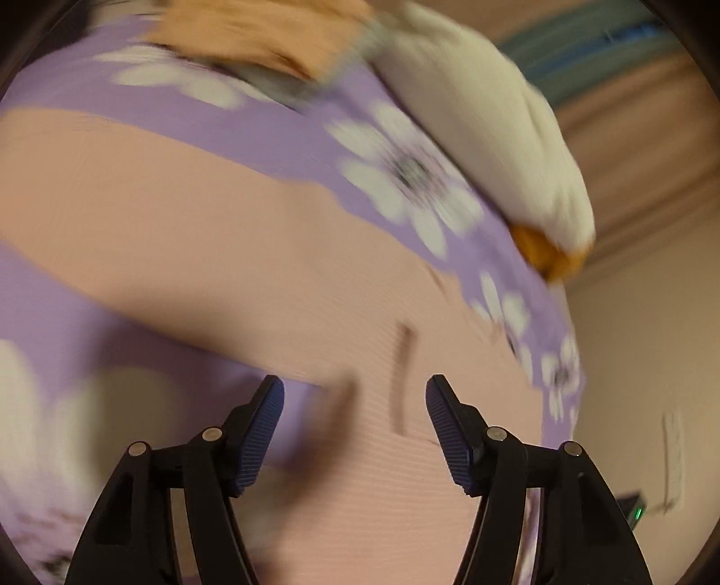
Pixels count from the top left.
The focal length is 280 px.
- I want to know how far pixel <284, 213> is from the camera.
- That's 19.5 cm.
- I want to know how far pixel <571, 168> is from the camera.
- That's 31.7 cm.
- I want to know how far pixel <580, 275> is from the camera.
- That's 116.8 cm.
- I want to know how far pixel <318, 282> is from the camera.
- That's 19.3 cm.
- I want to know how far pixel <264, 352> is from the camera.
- That's 14.8 cm.
